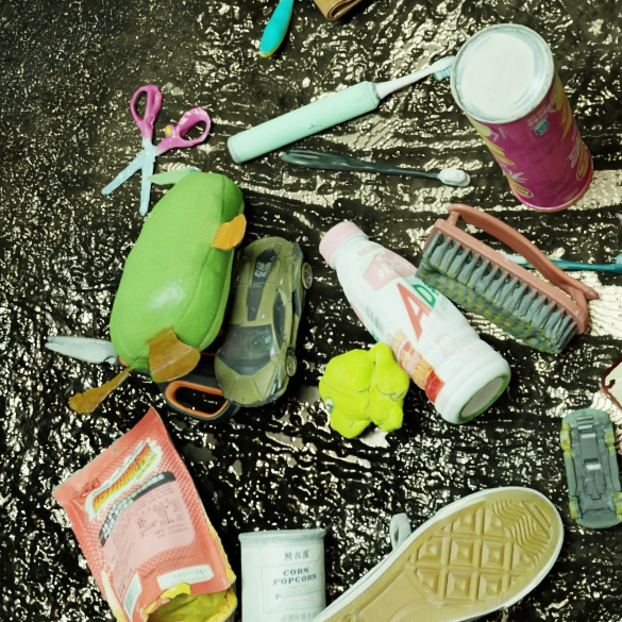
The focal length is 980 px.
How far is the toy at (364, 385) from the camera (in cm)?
80.6
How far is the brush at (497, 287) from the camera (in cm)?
77.9
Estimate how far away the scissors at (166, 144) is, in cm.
94.3
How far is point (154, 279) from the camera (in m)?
0.786
